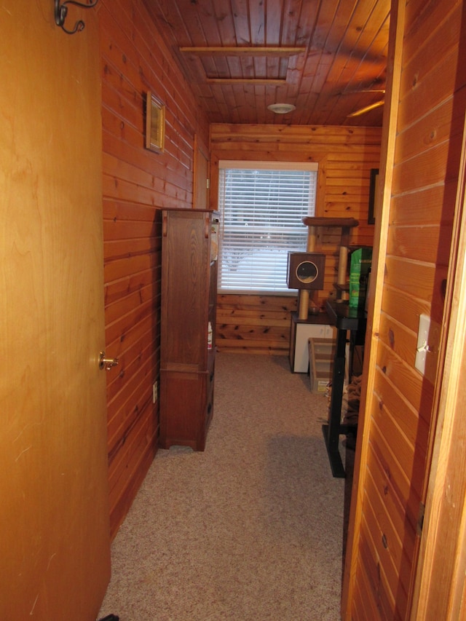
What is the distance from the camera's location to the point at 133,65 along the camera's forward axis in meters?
2.09

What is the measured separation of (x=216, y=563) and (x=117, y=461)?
25.1 inches

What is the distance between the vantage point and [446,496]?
692mm

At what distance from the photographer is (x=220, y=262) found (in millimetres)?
5043

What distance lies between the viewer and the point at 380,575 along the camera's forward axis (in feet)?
4.00

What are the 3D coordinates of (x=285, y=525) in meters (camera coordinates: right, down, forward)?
(0.27, 1.09, 2.18)

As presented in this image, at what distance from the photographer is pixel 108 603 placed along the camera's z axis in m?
1.67

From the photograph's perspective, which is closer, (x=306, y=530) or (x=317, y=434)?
(x=306, y=530)

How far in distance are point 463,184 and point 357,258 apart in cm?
186

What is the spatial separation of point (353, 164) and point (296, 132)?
0.72 meters

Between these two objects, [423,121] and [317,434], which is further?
[317,434]

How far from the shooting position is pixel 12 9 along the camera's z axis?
841 mm

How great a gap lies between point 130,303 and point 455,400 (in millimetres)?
1759

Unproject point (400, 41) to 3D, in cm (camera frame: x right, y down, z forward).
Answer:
(46, -74, 118)

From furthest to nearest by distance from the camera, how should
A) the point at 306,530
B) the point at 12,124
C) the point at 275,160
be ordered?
1. the point at 275,160
2. the point at 306,530
3. the point at 12,124

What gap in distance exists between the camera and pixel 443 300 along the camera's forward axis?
0.89 m

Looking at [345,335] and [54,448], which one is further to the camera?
[345,335]

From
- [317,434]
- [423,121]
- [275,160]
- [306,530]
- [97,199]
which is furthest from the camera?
[275,160]

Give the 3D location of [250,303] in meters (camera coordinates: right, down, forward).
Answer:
(0.20, -0.09, 5.06)

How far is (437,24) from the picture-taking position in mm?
961

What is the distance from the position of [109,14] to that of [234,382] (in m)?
3.09

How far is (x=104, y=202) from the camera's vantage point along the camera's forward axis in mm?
1758

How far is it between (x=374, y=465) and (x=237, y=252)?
12.8ft
